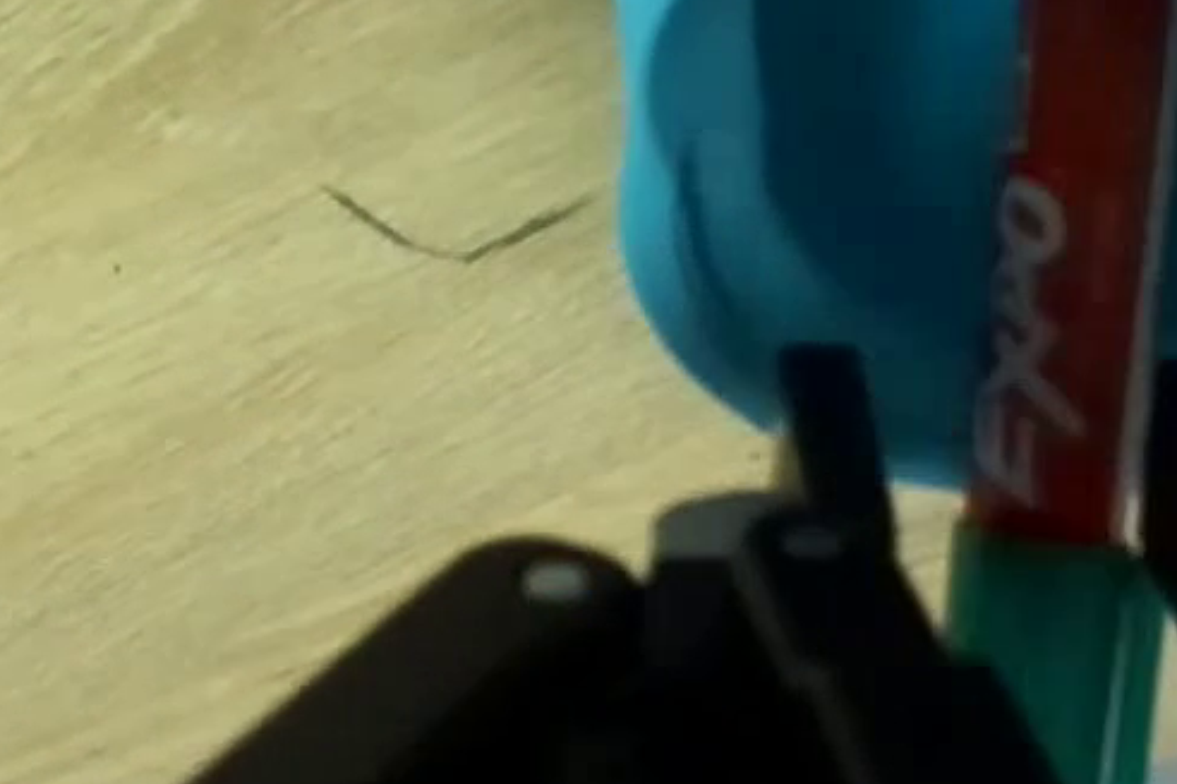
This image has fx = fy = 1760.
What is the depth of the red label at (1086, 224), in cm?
15.6
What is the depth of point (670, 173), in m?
0.151
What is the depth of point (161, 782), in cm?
41.7
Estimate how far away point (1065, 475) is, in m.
0.162
